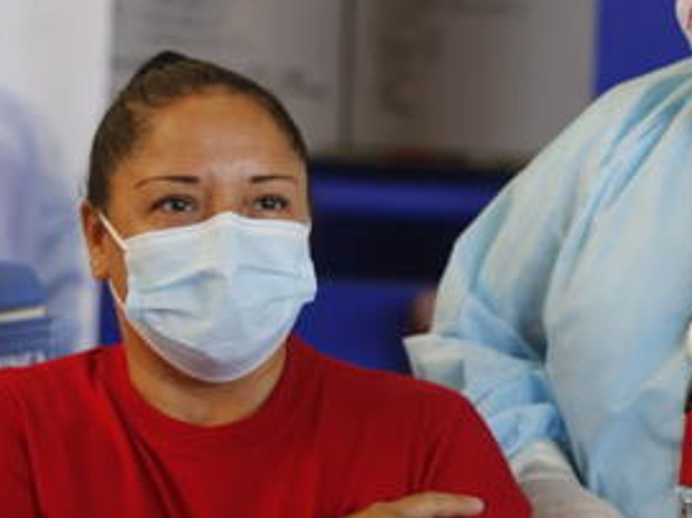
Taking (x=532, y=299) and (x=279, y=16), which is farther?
(x=279, y=16)

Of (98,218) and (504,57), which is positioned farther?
(504,57)

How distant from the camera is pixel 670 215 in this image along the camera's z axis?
187 centimetres

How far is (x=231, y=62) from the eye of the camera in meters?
4.85

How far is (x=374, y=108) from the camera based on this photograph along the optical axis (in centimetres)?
482

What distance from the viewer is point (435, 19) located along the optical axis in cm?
478

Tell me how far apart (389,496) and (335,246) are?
3.17 meters

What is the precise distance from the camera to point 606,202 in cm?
192

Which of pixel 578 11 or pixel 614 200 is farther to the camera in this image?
pixel 578 11

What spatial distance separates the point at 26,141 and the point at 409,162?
3.16 feet

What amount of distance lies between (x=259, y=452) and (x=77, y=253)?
2.72 m

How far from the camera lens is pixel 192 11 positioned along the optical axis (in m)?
4.85

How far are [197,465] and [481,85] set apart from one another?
323cm

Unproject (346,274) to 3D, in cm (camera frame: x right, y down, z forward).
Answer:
(0, 4, 482)

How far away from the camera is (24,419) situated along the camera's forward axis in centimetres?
161

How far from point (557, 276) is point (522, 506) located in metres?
0.33

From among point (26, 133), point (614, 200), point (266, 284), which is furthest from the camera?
point (26, 133)

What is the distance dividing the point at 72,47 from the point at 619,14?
47.7 inches

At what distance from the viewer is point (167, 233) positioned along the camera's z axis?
159cm

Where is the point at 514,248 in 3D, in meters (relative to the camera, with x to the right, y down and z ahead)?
(0.17, -0.01, 1.98)

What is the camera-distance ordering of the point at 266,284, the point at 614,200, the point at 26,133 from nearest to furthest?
the point at 266,284
the point at 614,200
the point at 26,133

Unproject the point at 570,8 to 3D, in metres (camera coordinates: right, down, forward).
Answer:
(0.53, -0.59, 4.72)

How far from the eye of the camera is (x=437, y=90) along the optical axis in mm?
4776
